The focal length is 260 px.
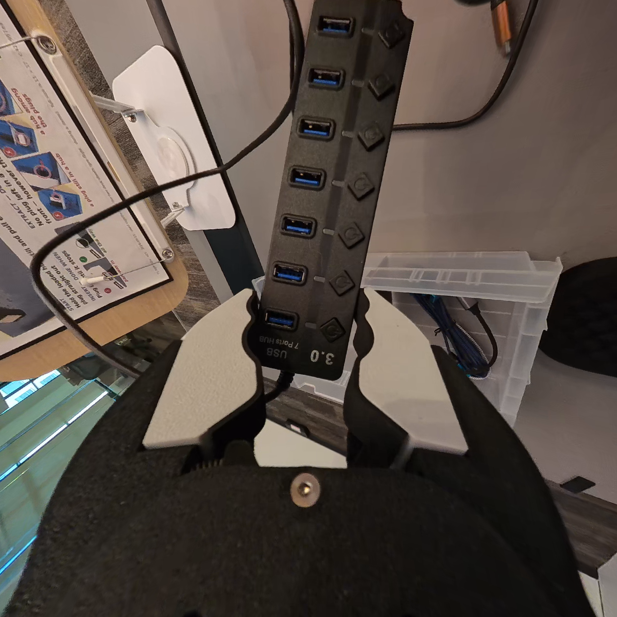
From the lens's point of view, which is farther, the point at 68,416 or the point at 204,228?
the point at 68,416

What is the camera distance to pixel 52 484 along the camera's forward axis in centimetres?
336.9

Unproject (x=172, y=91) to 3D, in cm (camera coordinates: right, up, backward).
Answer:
(-17.8, 28.3, -33.7)

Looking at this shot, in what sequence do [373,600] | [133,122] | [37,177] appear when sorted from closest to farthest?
1. [373,600]
2. [37,177]
3. [133,122]

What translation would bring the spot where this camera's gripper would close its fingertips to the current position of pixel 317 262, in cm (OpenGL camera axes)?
(0.5, 1.3, 2.4)

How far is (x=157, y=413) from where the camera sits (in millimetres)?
67

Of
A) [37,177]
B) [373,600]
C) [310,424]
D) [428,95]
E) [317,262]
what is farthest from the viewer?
[310,424]

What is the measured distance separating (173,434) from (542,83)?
0.992 feet

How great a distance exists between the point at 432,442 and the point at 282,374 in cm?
8.3

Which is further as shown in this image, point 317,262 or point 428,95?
point 428,95

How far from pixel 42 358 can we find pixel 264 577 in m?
0.392

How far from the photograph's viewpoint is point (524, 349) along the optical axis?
0.255 meters

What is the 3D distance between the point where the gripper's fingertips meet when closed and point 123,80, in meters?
0.468

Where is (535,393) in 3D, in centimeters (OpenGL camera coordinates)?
(29.1, -10.9, -33.2)

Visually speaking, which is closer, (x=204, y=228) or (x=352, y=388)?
(x=352, y=388)

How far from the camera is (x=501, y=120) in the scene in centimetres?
20.6

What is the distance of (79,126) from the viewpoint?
24.7 centimetres

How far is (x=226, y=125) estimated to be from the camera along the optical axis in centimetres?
33.2

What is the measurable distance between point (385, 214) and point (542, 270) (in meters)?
0.154

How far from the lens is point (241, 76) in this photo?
0.286 m

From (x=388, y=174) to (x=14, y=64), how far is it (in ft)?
1.113

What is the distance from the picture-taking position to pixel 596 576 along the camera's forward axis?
1660 mm

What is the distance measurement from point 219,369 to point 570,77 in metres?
0.289

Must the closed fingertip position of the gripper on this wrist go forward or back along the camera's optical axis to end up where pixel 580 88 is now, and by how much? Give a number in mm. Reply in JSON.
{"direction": "forward", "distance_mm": 34}

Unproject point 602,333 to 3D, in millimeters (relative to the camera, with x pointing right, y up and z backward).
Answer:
(273, -23, -241)

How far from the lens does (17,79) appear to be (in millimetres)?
219

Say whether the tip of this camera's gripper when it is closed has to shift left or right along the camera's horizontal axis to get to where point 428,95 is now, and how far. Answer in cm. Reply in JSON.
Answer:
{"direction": "right", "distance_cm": 10.3}
